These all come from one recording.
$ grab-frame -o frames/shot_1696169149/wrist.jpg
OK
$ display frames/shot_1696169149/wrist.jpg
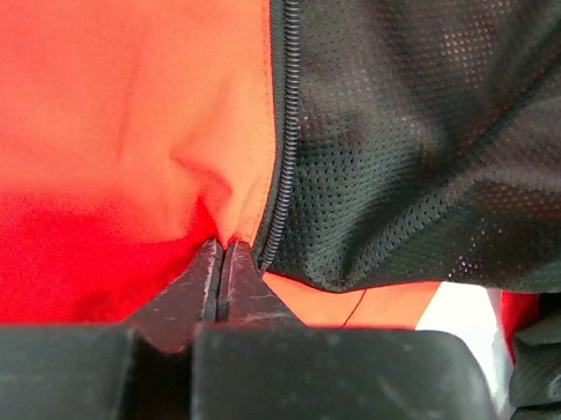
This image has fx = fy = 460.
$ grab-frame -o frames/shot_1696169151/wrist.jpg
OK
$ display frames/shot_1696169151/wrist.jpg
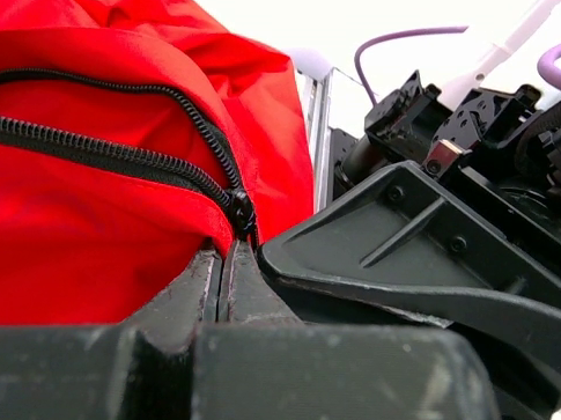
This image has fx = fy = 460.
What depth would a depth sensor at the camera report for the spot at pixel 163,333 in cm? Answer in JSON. {"value_cm": 7.4}
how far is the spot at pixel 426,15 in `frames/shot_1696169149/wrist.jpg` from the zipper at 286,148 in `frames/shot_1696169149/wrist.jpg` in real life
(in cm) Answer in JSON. {"value_cm": 7.9}
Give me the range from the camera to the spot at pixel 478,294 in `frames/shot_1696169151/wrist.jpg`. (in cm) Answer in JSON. {"value_cm": 14.5}
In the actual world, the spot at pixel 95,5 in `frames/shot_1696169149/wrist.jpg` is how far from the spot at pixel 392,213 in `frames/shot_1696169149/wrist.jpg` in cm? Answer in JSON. {"value_cm": 13.0}
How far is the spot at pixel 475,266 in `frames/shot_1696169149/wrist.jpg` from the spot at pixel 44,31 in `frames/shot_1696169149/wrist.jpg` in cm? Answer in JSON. {"value_cm": 18.7}
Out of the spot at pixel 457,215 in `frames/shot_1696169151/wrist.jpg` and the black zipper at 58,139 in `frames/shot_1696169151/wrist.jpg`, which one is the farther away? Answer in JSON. {"value": "spot at pixel 457,215 in `frames/shot_1696169151/wrist.jpg`"}
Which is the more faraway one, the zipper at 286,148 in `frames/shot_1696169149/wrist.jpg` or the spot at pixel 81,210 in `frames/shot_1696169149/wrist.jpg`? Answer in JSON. {"value": "zipper at 286,148 in `frames/shot_1696169149/wrist.jpg`"}
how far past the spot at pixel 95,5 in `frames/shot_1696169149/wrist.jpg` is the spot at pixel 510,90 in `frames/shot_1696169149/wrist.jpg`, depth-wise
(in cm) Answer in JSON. {"value_cm": 6.7}
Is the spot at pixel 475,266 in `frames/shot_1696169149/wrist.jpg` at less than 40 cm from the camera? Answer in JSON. {"value": true}
